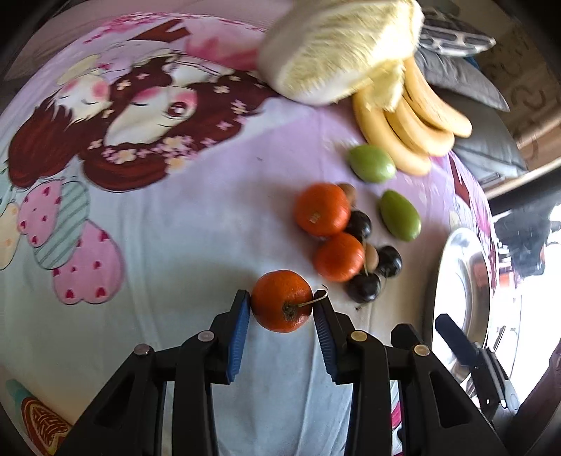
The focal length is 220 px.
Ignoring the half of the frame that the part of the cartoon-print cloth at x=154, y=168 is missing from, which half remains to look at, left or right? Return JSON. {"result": "left"}
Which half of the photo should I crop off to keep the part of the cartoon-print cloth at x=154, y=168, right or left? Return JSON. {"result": "right"}
